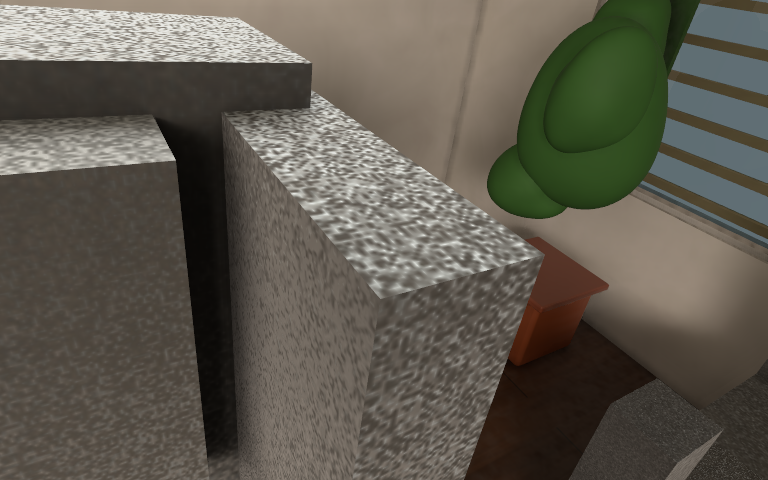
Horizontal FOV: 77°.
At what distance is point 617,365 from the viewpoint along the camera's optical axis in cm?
195.2

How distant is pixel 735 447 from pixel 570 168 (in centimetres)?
83.8

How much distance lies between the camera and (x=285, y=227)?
9.16 inches

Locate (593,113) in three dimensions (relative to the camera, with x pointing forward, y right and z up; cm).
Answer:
(130.9, 57.3, 34.6)

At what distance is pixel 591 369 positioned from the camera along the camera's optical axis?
1.912 m

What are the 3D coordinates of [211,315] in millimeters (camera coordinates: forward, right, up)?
(377, -136, -59)

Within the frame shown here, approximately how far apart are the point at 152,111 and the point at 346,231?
0.538 feet

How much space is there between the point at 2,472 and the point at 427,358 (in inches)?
10.23

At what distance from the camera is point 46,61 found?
244 millimetres

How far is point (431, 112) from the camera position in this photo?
2562mm

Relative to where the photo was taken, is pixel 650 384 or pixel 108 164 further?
pixel 650 384

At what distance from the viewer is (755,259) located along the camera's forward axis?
1556mm

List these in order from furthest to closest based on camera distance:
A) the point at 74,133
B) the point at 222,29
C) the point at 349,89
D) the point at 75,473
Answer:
the point at 349,89 → the point at 222,29 → the point at 75,473 → the point at 74,133

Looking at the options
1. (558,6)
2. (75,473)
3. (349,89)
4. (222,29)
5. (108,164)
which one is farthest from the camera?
(349,89)

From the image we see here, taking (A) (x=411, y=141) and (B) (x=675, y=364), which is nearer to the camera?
(B) (x=675, y=364)

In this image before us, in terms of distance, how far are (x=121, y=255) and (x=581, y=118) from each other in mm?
1329

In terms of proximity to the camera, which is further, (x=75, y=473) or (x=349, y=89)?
(x=349, y=89)

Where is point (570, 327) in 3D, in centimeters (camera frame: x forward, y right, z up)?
(191.7, 74.7, -35.0)

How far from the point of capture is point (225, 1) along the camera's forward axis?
1.798 m

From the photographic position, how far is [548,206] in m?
1.678

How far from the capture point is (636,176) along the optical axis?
4.888ft

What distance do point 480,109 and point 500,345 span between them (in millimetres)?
2449

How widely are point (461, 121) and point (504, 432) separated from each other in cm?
167.6
